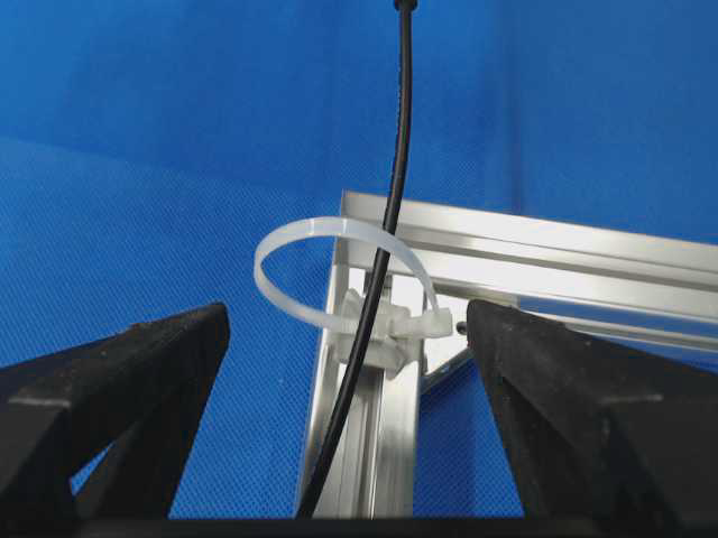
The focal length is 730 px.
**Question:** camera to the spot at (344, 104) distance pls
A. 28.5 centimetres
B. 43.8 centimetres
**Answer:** A

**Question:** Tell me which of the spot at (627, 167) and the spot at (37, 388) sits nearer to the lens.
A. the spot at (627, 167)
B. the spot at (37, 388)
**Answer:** B

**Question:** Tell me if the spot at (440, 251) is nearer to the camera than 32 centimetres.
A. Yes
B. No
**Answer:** A

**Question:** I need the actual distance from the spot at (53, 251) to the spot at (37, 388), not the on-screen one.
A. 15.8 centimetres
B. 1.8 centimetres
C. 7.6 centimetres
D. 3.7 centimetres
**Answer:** A

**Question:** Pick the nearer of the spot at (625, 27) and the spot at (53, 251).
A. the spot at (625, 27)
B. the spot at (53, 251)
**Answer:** B

